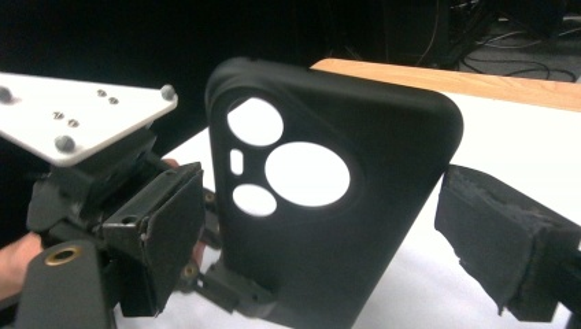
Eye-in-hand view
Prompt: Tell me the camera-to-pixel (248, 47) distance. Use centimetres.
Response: 123 cm

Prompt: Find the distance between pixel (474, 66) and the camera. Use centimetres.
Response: 159 cm

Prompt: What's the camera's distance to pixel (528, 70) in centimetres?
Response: 143 cm

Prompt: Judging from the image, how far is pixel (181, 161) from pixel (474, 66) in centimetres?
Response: 169 cm

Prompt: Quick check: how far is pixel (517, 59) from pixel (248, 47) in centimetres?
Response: 137 cm

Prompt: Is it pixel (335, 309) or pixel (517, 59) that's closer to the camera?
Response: Pixel (335, 309)

